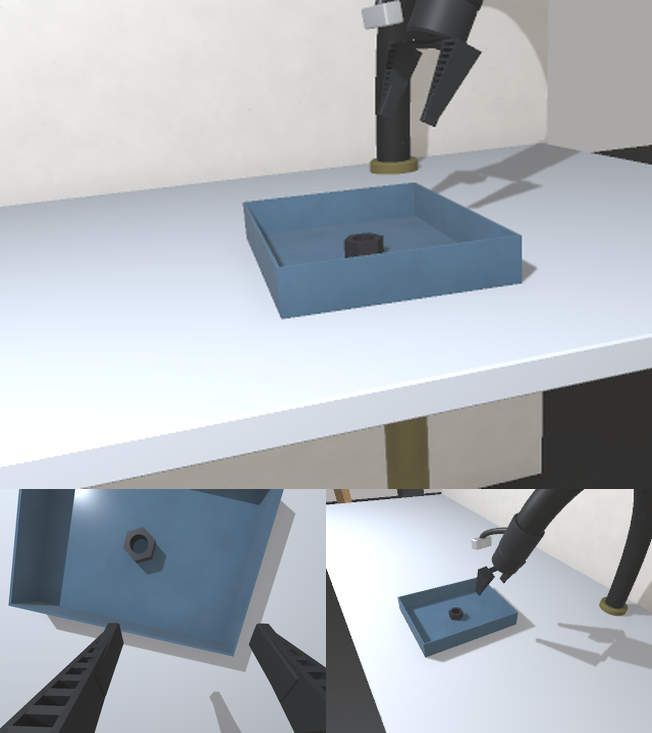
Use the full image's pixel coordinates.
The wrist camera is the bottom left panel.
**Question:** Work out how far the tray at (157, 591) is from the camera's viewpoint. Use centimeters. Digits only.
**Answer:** 23.9

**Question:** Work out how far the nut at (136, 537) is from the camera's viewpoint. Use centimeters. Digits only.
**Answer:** 21.7

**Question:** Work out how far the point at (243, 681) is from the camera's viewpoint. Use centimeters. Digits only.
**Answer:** 25.7

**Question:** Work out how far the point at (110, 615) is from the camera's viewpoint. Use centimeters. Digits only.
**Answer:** 24.5

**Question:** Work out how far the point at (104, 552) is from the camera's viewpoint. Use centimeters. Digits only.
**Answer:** 23.3

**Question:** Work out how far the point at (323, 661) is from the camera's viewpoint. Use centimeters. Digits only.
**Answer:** 24.8

